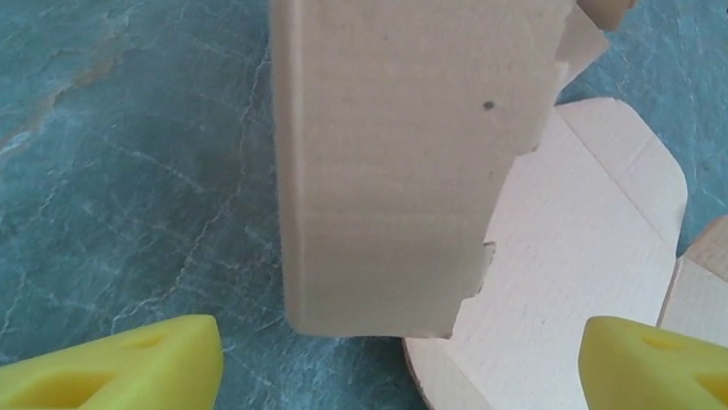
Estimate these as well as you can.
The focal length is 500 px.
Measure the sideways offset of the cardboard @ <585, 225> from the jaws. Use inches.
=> It comes to 3.3 in right.
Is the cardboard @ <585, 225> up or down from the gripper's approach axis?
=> It's down.
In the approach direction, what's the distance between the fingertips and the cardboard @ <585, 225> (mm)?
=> 123 mm along the approach axis.
